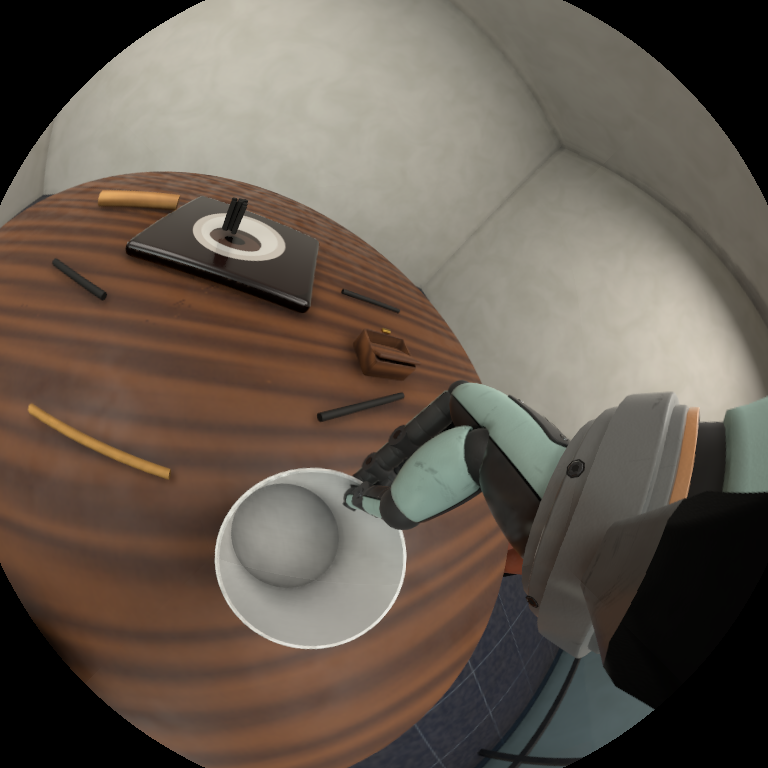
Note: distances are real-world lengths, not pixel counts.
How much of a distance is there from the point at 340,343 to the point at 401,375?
114 millimetres

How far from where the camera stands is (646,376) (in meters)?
1.325

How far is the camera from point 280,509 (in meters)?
0.170

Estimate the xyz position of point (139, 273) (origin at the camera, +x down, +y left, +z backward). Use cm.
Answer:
(-15.7, 34.8, -21.9)

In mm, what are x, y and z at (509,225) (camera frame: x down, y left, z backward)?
(-1892, -1498, -2383)

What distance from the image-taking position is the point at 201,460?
18.3 centimetres

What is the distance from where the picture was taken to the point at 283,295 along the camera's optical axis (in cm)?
34.8

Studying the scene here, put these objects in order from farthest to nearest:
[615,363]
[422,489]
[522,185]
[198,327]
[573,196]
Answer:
1. [522,185]
2. [573,196]
3. [615,363]
4. [198,327]
5. [422,489]

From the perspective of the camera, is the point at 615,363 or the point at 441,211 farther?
the point at 441,211

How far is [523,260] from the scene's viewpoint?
2.278m

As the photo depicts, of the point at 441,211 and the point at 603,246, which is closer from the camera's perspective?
the point at 603,246

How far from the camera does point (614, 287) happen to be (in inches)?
60.59

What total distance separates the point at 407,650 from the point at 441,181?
3.158 metres

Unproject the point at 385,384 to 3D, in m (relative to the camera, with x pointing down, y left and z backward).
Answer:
(0.001, -0.002, -0.412)

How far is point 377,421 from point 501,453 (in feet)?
0.965

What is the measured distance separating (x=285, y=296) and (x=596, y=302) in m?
2.576

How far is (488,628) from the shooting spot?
34.96 inches

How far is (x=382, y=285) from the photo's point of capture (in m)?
0.660

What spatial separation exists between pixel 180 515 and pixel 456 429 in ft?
0.729

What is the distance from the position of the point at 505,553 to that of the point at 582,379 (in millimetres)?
2174

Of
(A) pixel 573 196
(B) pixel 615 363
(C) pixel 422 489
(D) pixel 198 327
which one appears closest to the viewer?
(C) pixel 422 489

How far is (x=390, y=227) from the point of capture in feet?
8.077

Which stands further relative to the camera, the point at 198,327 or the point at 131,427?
the point at 198,327
